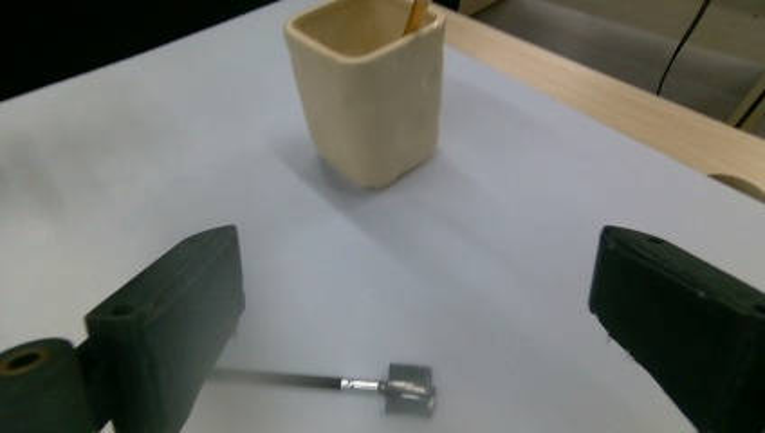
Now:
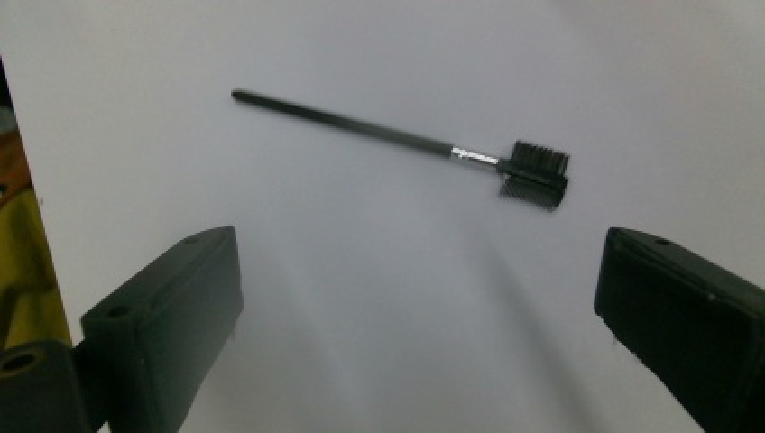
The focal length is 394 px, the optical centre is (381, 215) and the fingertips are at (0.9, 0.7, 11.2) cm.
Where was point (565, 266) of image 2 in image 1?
out of view
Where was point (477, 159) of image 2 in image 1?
[362, 388]
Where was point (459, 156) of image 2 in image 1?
[347, 387]
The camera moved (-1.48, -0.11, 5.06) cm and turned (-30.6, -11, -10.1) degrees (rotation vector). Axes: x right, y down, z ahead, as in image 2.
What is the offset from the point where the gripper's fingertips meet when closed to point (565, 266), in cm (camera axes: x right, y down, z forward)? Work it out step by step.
Match in image 1: out of view, so can't triangulate
Depth by eye ~ 15.9 cm
Right of the camera = (x - centre x) * depth / focal length = (565 - 381) * 15.9 / 394 = 7.4 cm
Down from the camera = (y - centre y) * depth / focal length = (266 - 215) * 15.9 / 394 = 2.1 cm
From the fingertips = (right, down, depth) - fingertips = (7.4, 2.1, 15.9) - (0.9, 0.7, 11.2) = (6.5, 1.4, 4.7) cm
Would the fingertips close on that exact spot? no
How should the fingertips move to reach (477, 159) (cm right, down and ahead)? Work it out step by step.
Match in image 1: (362, 388)
Lens distortion: small
Corrected for the turn = (362, 388) rotated by (30.6, 11, 10.1) degrees = (428, 169)
Disparity in x = 428 - 477 = -49 px
Pixels from centre = 428 - 381 = 47 px
Depth = (focal length * move right - pixels from centre * move ahead) / disparity = (394 * (-1.48) - 47 * 5.06) / (-49) = (-583.12 - 237.82) / (-49) = -820.94 / (-49) = 16.8 cm
Right of the camera = (x - centre x) * depth / focal length = (477 - 381) * 16.8 / 394 = 4.1 cm
Down from the camera = (y - centre y) * depth / focal length = (159 - 215) * 16.8 / 394 = -2.4 cm
From the fingertips = (right, down, depth) - fingertips = (4.1, -2.4, 16.8) - (0.9, 0.7, 11.2) = (3.2, -3.1, 5.6) cm
Would the fingertips close on that exact spot? no
